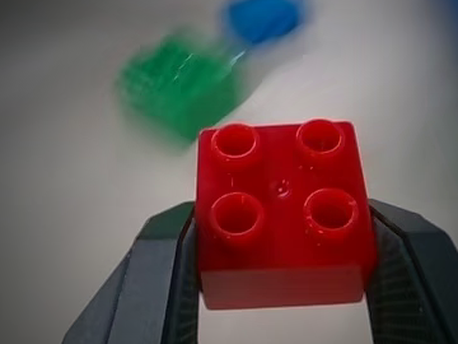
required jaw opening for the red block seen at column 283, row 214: 3.1 cm.
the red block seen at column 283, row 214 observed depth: 8.8 cm.
